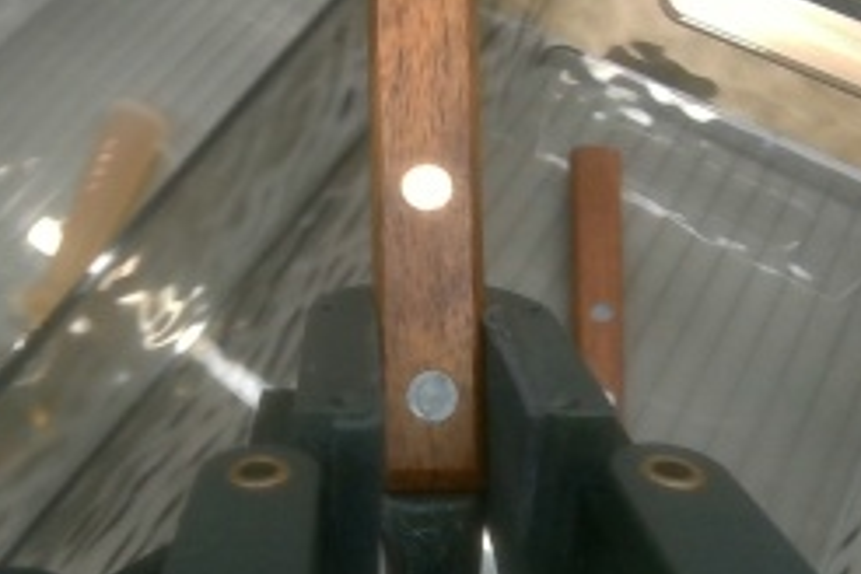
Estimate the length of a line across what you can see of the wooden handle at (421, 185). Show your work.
True size: about 1.2 cm
Opposite edges: (375, 186), (477, 184)
Size in pixels = sqrt((477 - 375)^2 + (186 - 184)^2) = 102 px
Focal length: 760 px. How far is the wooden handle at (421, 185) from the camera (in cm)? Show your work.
Depth = focal length * true size / size in pixels = 760 * 1.2 / 102 = 8.9 cm
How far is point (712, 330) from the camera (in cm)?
23.3
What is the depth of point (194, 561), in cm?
5.8
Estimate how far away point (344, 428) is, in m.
0.073
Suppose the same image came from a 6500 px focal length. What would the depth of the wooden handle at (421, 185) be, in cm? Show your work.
Depth = focal length * true size / size in pixels = 6500 * 1.2 / 102 = 76.5 cm
